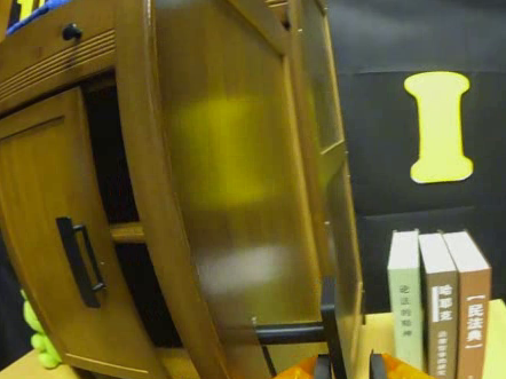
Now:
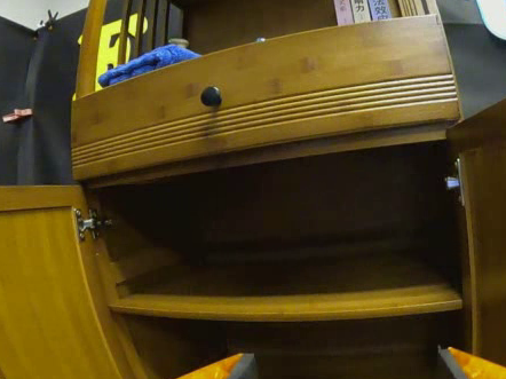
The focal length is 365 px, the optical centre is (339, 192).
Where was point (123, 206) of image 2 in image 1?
hidden
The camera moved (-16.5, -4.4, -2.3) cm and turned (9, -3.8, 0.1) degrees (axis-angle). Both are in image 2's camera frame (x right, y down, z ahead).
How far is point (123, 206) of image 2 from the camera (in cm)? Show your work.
Same point in image 1: hidden, so can't triangulate
Depth by eye: about 57.9 cm
